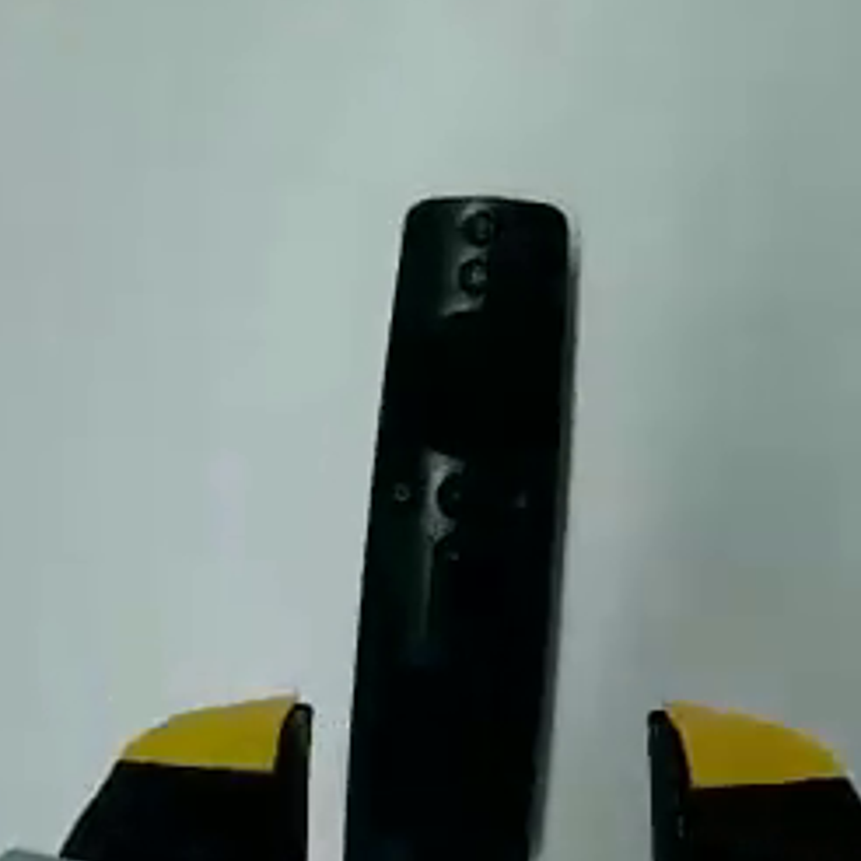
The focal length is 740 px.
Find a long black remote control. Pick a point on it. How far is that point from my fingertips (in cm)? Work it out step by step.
Where the fingertips would meet: at (473, 621), depth ≈ 12.4 cm
Long black remote control: at (467, 481), depth ≈ 14.5 cm
Ahead = object depth − fingertip depth = 14.5 − 12.4 = 2.1 cm
Right of the fingertips ≈ -0.1 cm
Down from the fingertips ≈ -2.2 cm
Distance = √(ahead² + right² + down²) = √(2.1² + (-0.1)² + (-2.2)²) = 3.0 cm
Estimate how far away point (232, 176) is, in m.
0.186
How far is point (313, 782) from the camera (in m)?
0.137
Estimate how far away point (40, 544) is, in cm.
15.4
